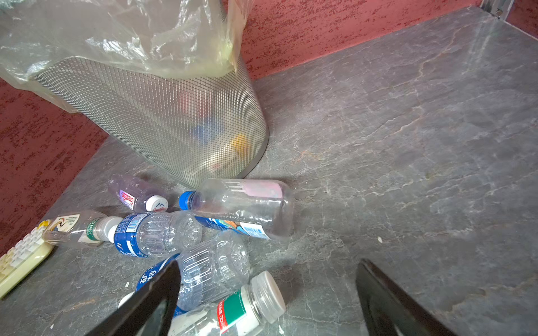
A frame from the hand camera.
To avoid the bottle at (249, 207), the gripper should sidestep right.
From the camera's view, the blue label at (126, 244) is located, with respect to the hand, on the left.
